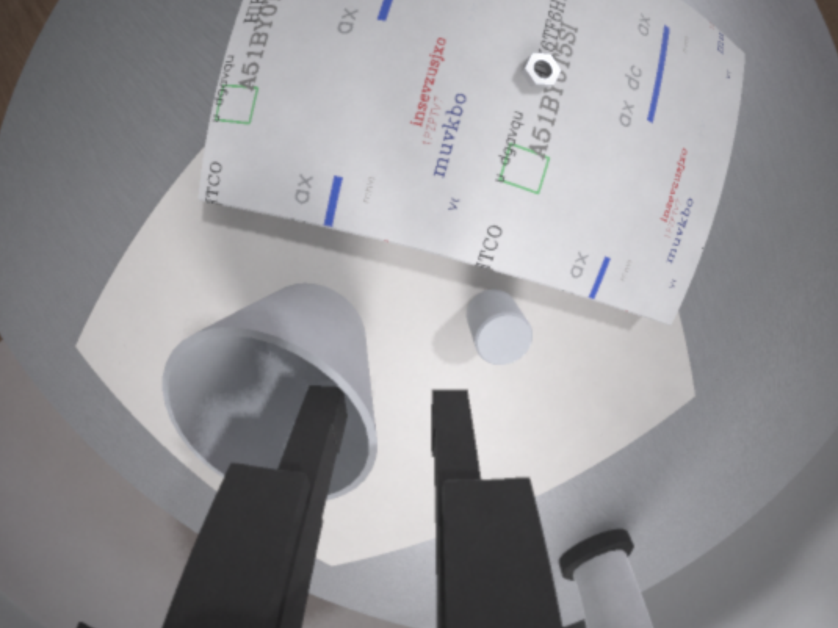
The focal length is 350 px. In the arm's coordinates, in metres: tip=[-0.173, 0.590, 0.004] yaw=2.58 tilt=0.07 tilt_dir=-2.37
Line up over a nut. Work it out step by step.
Nut: at (545, 64)
Going straight down, the gripper lands at: (396, 318)
Gap right in the image ≈ 0.063 m
Gap up in the image ≈ 0.122 m
Image right, in the arm's axes = (cos(yaw), sin(yaw)) = (cos(2.58), sin(2.58)) = (-0.846, 0.533)
Image up, in the arm's axes = (-sin(yaw), cos(yaw)) = (-0.533, -0.846)
Move = gap right × image right + gap up × image up = 0.063 × (-0.846, 0.533) + 0.122 × (-0.533, -0.846) = (-0.118, -0.070) m
New position = tip + move = (-0.173, 0.590) + (-0.118, -0.070) = (-0.291, 0.520) m
Length of the move = √((-0.118)² + (-0.070)²) = 0.137 m
Lined up already (within 0.02 m)? 0.137 ≥ 0.02, so no
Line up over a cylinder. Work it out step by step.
Cylinder: at (498, 328)
Going straight down, the gripper lands at: (396, 318)
Gap right in the image ≈ 0.046 m
Gap up in the image ≈ 0.009 m, ignoring height (the point only appears below the landing spot because of the viewpoint)
Image right, in the arm's axes = (cos(yaw), sin(yaw)) = (cos(2.58), sin(2.58)) = (-0.846, 0.533)
Image up, in the arm's axes = (-sin(yaw), cos(yaw)) = (-0.533, -0.846)
Move = gap right × image right + gap up × image up = 0.046 × (-0.846, 0.533) + 0.009 × (-0.533, -0.846) = (-0.044, 0.017) m
New position = tip + move = (-0.173, 0.590) + (-0.044, 0.017) = (-0.217, 0.607) m
Length of the move = √((-0.044)² + 0.017²) = 0.047 m
Lined up already (within 0.02 m)? 0.047 ≥ 0.02, so no
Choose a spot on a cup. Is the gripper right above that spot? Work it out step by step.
Cup: at (270, 382)
Going straight down, the gripper lands at: (396, 318)
Gap right in the image ≈ -0.069 m
Gap up in the image ≈ -0.031 m
Image right, in the arm's axes = (cos(yaw), sin(yaw)) = (cos(2.58), sin(2.58)) = (-0.846, 0.533)
Image up, in the arm's axes = (-sin(yaw), cos(yaw)) = (-0.533, -0.846)
Move = gap right × image right + gap up × image up = -0.069 × (-0.846, 0.533) + (-0.031) × (-0.533, -0.846) = (0.075, -0.011) m
New position = tip + move = (-0.173, 0.590) + (0.075, -0.011) = (-0.098, 0.579) m
Length of the move = √(0.075² + (-0.011)²) = 0.076 m
Lined up (within 0.02 m)? 0.076 ≥ 0.02, so no
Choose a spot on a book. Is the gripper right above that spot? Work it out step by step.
Book: at (450, 119)
Going straight down, the gripper lands at: (396, 318)
Gap right in the image ≈ 0.024 m
Gap up in the image ≈ 0.095 m
Image right, in the arm's axes = (cos(yaw), sin(yaw)) = (cos(2.58), sin(2.58)) = (-0.846, 0.533)
Image up, in the arm's axes = (-sin(yaw), cos(yaw)) = (-0.533, -0.846)
Move = gap right × image right + gap up × image up = 0.024 × (-0.846, 0.533) + 0.095 × (-0.533, -0.846) = (-0.071, -0.068) m
New position = tip + move = (-0.173, 0.590) + (-0.071, -0.068) = (-0.244, 0.522) m
Length of the move = √((-0.071)² + (-0.068)²) = 0.098 m
Lined up (within 0.02 m)? 0.098 ≥ 0.02, so no
